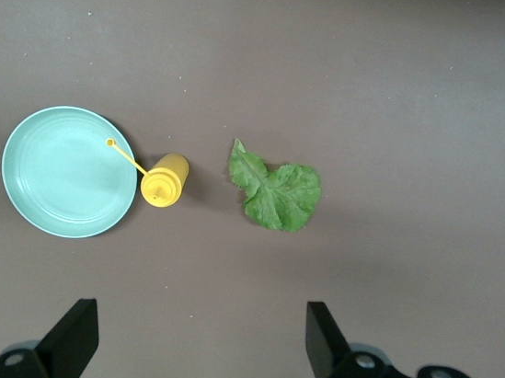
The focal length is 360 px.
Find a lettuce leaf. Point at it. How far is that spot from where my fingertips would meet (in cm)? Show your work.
Where the fingertips would meet: at (205, 309), depth: about 16.4 cm
Lettuce leaf: at (274, 192), depth: about 55.4 cm
Ahead = object depth - fingertip depth = 55.4 - 16.4 = 39.0 cm
Right of the fingertips: about 8.2 cm
Down from the fingertips: about -4.0 cm
Distance = sqrt(ahead^2 + right^2 + down^2) = sqrt(39.0^2 + 8.2^2 + (-4.0)^2) = 40.1 cm
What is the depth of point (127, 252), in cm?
58.0
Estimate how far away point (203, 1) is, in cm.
50.9
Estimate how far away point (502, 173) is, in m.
0.573
